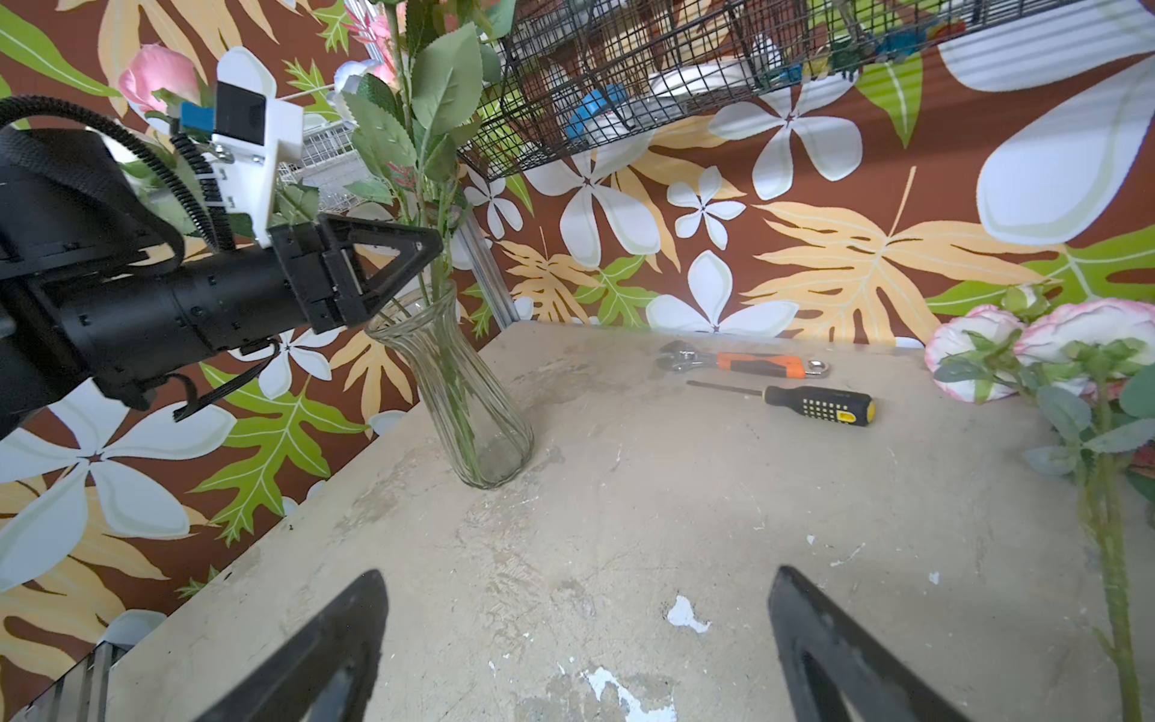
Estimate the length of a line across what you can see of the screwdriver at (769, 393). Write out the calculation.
Actual size ~ 19.0 cm
Edges: (688, 380), (874, 411)
Apparent size = sqrt((874 - 688)**2 + (411 - 380)**2) = 189 px
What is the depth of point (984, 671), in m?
0.224
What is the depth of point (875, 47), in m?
0.234
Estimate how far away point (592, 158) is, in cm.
56.4
